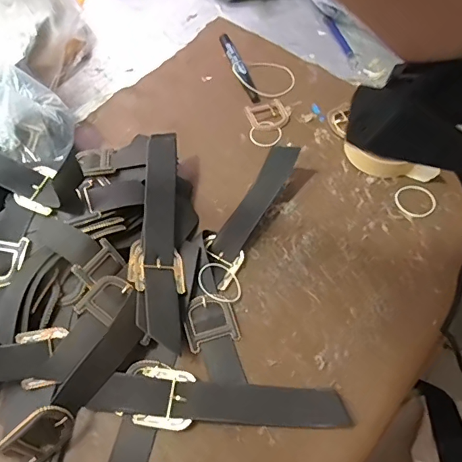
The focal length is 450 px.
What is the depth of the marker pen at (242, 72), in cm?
60.7
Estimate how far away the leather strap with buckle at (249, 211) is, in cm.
48.9
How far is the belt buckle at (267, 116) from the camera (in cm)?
56.3
